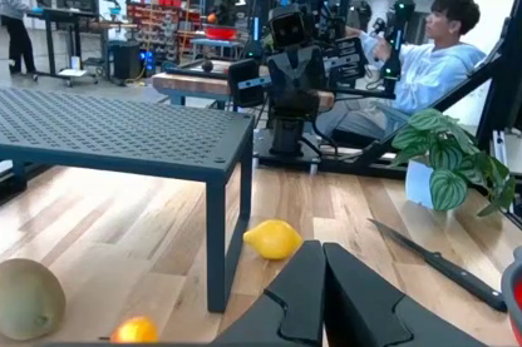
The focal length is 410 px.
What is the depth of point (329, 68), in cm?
59.2
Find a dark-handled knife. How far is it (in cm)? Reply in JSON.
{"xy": [488, 295], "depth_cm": 45.7}
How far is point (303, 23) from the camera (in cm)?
56.8
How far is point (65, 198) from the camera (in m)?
0.60
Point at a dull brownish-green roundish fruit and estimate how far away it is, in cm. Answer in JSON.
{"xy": [23, 290], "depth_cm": 33.3}
